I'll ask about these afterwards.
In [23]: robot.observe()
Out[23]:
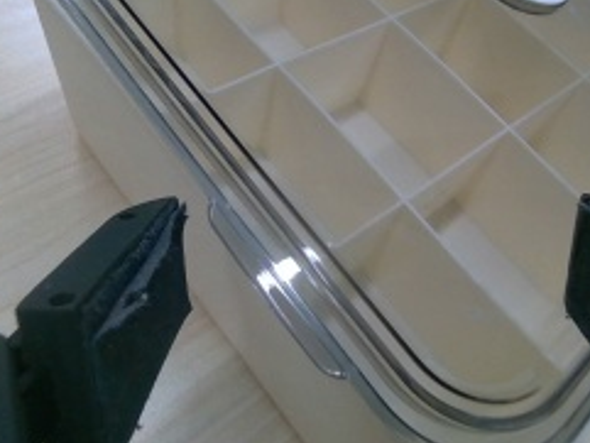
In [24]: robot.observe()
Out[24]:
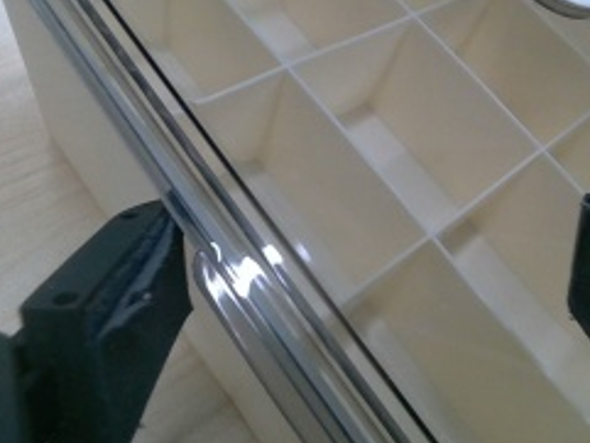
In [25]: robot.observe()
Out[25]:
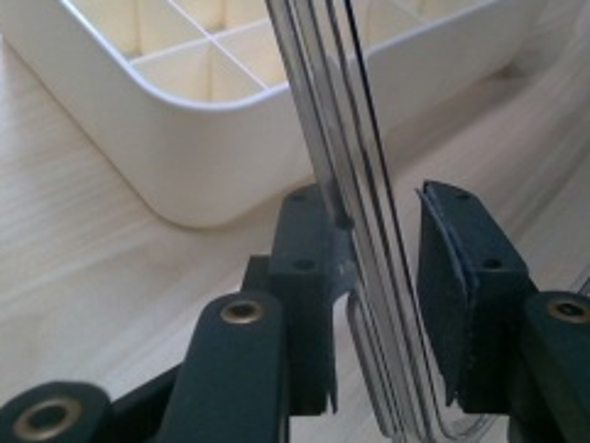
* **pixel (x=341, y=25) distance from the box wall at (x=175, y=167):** 13.5 cm.
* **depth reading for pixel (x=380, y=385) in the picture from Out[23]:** 9.7 cm.
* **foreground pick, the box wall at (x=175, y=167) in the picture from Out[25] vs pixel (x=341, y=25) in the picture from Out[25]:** Pixel (x=341, y=25) in the picture from Out[25].
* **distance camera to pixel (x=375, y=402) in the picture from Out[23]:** 9.7 cm.
